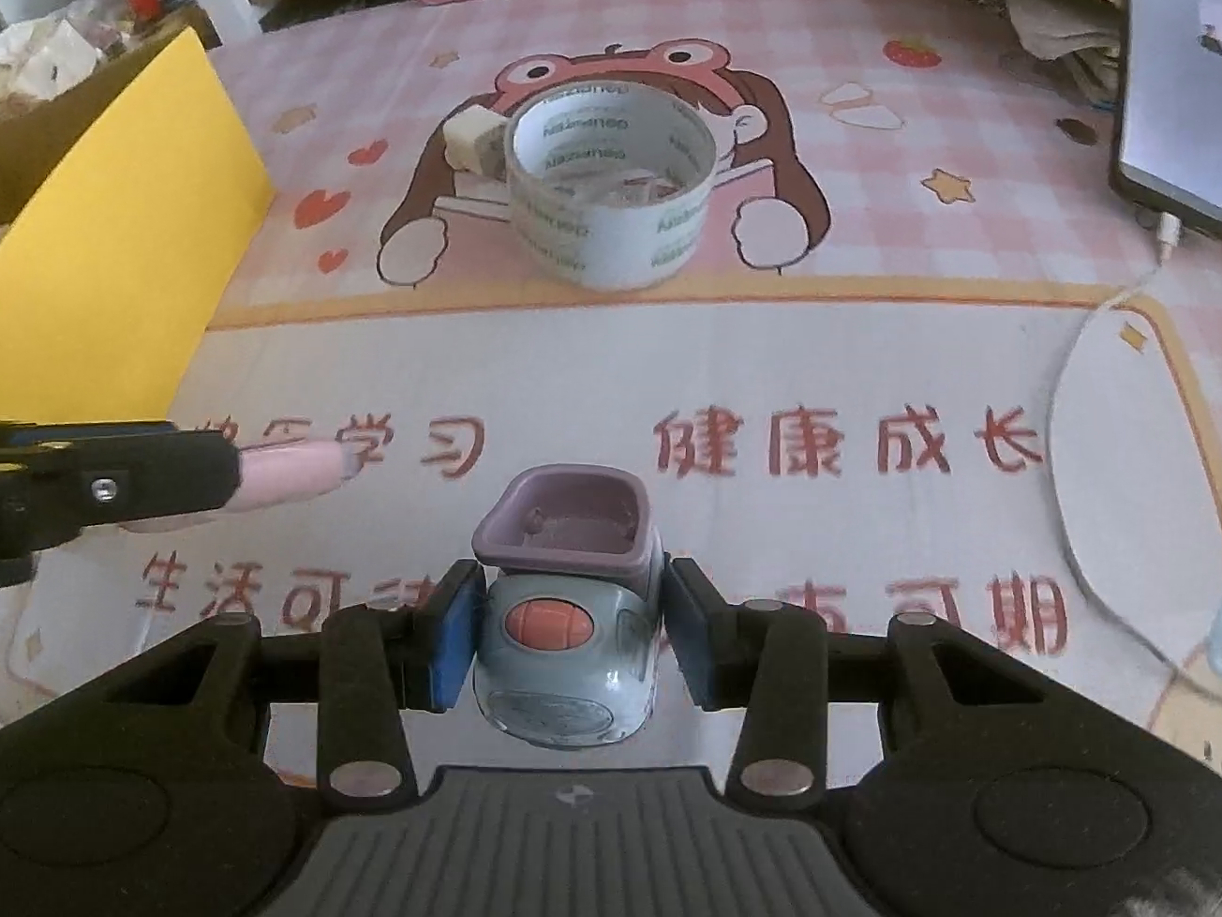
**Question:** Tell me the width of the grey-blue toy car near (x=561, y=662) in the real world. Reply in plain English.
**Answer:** Just about 3.2cm.

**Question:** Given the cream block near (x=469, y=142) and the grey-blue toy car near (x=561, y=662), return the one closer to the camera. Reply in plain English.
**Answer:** The closer one is the grey-blue toy car.

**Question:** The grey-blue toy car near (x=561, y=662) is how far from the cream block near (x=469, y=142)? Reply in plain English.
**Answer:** Approximately 27.4cm.

